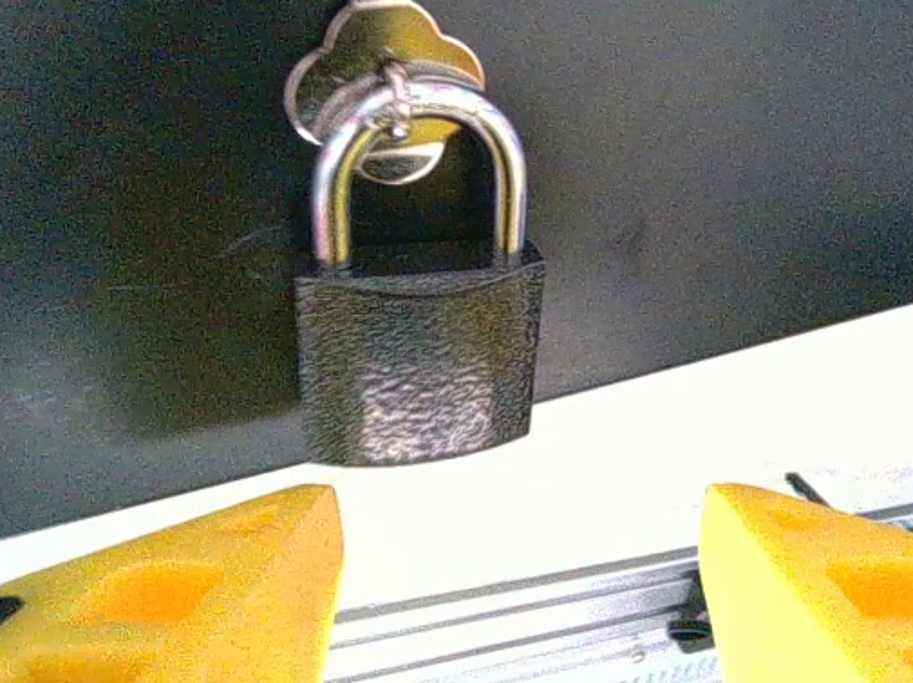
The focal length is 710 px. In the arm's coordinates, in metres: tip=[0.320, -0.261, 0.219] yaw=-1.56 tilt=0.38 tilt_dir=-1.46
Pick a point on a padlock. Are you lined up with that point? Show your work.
Padlock: pixel (414, 356)
Where the gripper would land: (316, 145)
Gap right in the image ≈ -0.011 m (measured parallel to the ground, though from here the point appears right of the landing spot)
Gap up in the image ≈ 0.021 m (measured parallel to the ground, though from here the point appears below the landing spot)
Image right, in the arm's axes = (cos(yaw), sin(yaw)) = (cos(-1.56), sin(-1.56)) = (0.011, -1.000)
Image up, in the arm's axes = (-sin(yaw), cos(yaw)) = (1.000, 0.011)
Move = gap right × image right + gap up × image up = -0.011 × (0.011, -1.000) + 0.021 × (1.000, 0.011) = (0.021, 0.011) m
Target = tip + move = (0.320, -0.261) + (0.021, 0.011) = (0.341, -0.250) m
Distance to move = √(0.021² + 0.011²) = 0.024 m
Lined up (within 0.02 m)? 0.024 ≥ 0.02, so no
